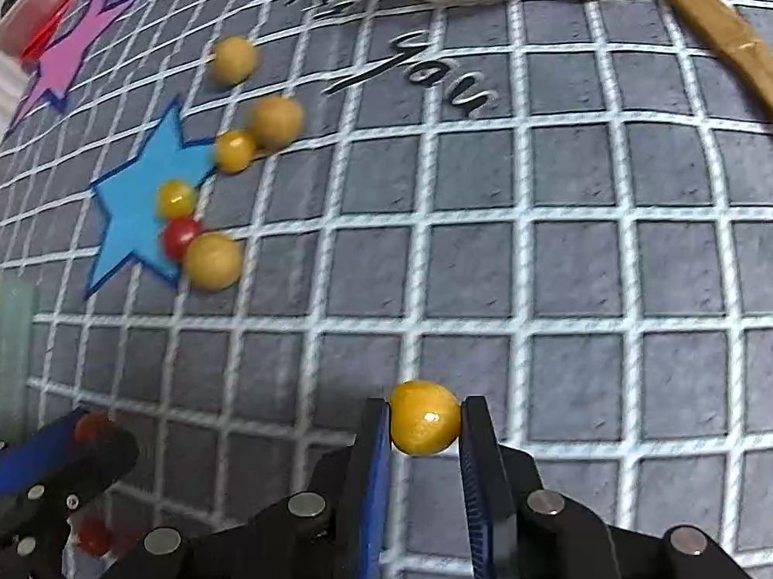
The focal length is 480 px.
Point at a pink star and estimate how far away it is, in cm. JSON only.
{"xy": [62, 57], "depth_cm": 36.4}
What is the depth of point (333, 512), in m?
0.072
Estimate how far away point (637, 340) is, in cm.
15.1
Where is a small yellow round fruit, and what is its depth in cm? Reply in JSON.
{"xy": [422, 409], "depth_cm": 10.8}
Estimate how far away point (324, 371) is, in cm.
17.7
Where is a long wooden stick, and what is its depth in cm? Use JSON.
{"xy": [701, 8], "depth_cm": 17.1}
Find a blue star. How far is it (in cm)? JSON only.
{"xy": [126, 193], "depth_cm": 24.5}
